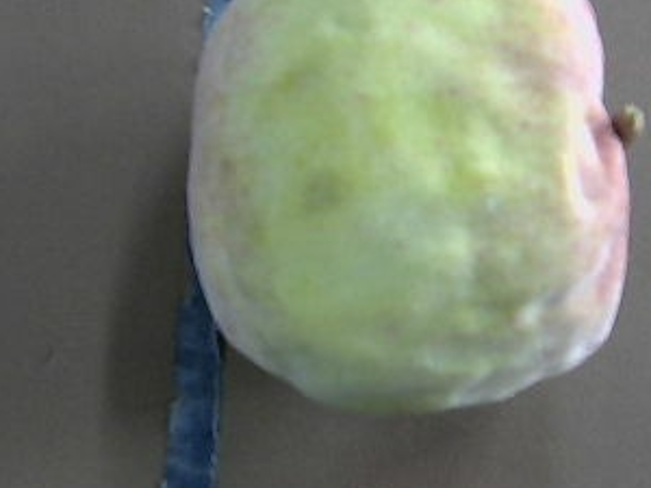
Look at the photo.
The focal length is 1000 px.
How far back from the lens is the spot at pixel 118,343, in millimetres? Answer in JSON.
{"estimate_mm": 195}
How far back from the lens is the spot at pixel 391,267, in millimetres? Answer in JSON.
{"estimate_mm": 130}
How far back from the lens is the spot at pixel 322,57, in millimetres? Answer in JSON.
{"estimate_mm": 132}
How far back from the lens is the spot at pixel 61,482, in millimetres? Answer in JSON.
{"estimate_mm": 194}
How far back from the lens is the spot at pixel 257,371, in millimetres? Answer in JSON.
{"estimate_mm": 196}
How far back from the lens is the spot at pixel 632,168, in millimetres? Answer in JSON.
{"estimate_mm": 200}
